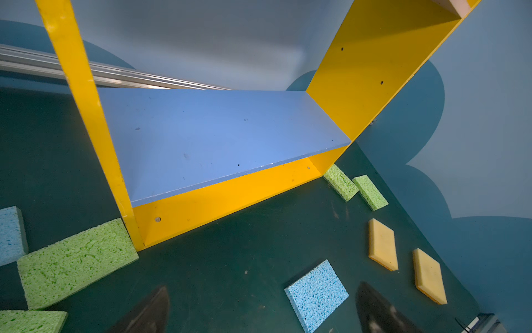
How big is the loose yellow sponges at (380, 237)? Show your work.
Actual size ≈ 11.4 cm
Opposite edges: (378, 221), (384, 266)
Size in the image = √((384 - 378)² + (266 - 221)²) = 45 px
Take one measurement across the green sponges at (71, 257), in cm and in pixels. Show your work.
Actual size ≈ 7.3 cm
Opposite edges: (63, 239), (86, 287)
Size in the image = √((86 - 63)² + (287 - 239)²) = 53 px
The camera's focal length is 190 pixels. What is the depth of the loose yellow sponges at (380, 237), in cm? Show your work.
Depth = focal length · actual size / size in the image = 190 · 11.4 / 45 = 48.1 cm
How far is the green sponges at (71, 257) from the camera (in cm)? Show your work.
Depth = focal length · actual size / size in the image = 190 · 7.3 / 53 = 26.2 cm
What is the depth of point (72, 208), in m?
0.303
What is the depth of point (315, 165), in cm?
57.6
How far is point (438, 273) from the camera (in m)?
0.510
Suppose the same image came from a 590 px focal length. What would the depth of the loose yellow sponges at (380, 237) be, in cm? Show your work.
Depth = focal length · actual size / size in the image = 590 · 11.4 / 45 = 149.5 cm
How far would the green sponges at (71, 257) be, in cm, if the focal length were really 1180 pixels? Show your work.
Depth = focal length · actual size / size in the image = 1180 · 7.3 / 53 = 162.5 cm
